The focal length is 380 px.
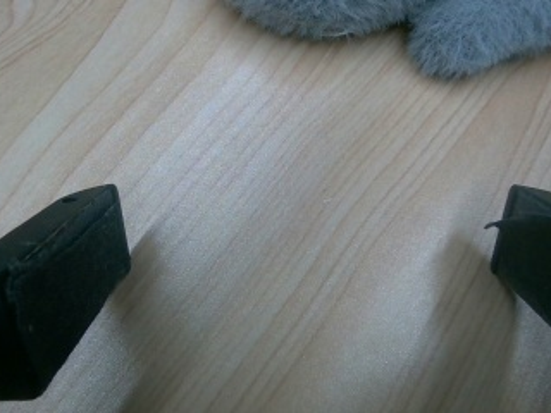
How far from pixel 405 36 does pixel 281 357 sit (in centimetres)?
10.8

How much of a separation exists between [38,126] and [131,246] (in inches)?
1.97

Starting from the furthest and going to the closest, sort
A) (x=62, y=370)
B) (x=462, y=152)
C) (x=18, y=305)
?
(x=462, y=152) > (x=62, y=370) > (x=18, y=305)

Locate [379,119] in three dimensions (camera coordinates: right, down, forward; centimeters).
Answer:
(3.1, -2.6, 11.2)

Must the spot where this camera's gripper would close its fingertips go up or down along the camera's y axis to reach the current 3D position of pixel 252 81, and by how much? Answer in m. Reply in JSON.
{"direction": "up", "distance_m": 0.041}

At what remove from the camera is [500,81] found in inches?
4.60

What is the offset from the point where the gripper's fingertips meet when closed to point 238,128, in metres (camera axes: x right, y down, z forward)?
(-0.023, -0.025, 0.000)

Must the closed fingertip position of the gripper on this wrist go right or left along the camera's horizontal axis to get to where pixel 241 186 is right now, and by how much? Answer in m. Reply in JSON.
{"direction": "left", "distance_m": 0.022}

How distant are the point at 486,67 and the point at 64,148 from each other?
133 mm

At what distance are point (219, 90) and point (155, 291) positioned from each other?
2.49 inches

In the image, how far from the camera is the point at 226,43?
0.124 m

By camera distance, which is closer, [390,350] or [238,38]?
[390,350]

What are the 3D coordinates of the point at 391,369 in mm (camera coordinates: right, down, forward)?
(27, 38, 86)

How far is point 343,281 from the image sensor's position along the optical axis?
0.094m

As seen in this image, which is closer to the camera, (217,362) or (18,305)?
(18,305)

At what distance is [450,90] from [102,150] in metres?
0.107

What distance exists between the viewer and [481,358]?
8.6 cm

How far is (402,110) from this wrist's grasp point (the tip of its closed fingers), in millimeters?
41

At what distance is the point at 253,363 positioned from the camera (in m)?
0.087

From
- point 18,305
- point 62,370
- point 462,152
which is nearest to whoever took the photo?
point 18,305

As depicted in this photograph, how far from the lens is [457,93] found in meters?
0.115

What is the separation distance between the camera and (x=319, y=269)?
95 millimetres

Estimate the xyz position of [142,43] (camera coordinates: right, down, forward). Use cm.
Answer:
(-4.4, -5.4, 12.5)

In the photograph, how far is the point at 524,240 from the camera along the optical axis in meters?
0.075

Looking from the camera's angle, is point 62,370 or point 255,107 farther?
point 255,107

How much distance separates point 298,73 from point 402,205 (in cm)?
5.3

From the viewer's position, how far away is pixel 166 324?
91mm
